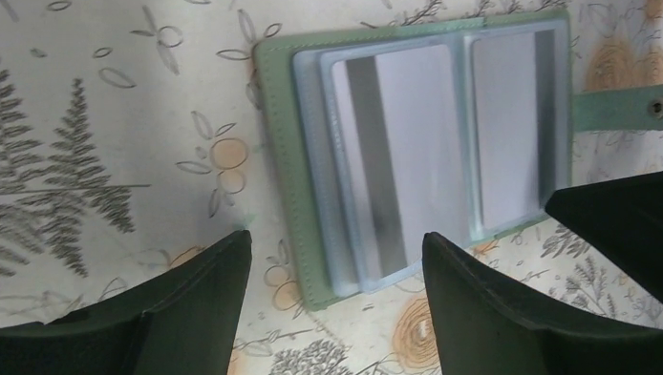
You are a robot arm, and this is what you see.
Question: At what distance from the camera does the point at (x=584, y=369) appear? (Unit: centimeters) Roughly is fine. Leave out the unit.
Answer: 5

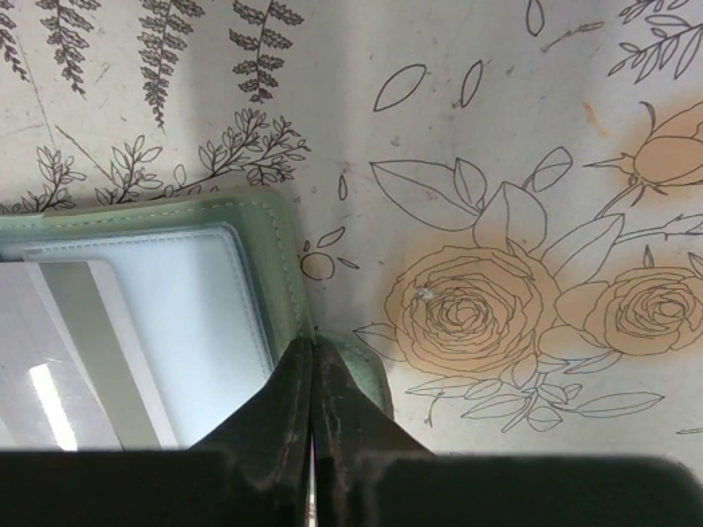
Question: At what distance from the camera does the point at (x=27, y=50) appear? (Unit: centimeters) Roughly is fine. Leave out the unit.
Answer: 12

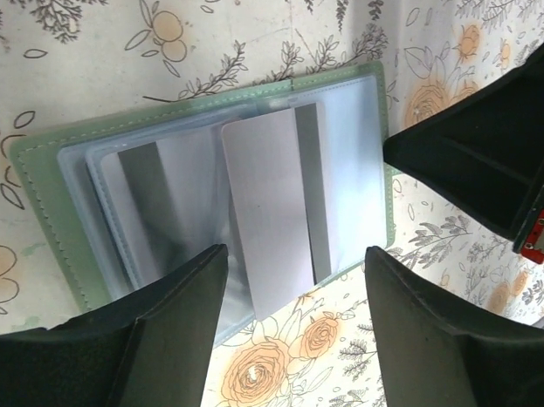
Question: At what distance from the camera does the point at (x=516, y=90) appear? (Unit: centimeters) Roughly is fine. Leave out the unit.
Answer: 14

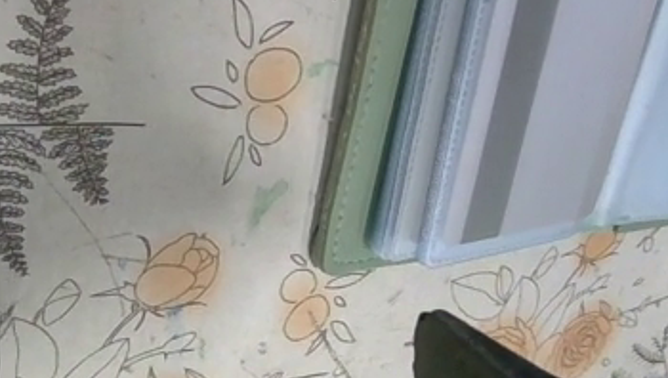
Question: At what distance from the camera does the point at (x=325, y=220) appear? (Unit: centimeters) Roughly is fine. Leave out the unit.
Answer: 18

